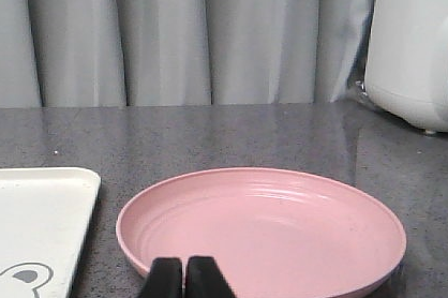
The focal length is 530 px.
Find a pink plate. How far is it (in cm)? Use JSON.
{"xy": [300, 243], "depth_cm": 39.0}
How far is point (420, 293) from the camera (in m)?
0.341
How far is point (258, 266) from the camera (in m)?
0.362
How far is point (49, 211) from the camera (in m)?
0.448
